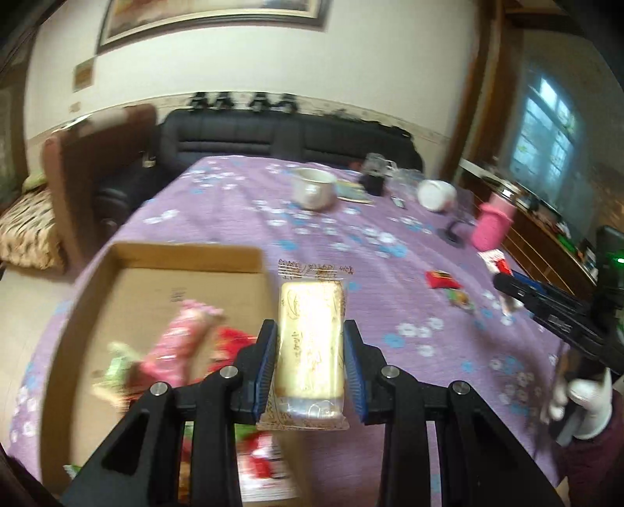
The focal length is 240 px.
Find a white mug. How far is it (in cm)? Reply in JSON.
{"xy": [312, 185], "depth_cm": 41.0}
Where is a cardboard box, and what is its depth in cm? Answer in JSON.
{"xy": [128, 302], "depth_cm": 20.8}
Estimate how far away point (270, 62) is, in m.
1.171
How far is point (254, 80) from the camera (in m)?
1.244
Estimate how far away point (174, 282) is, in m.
0.248
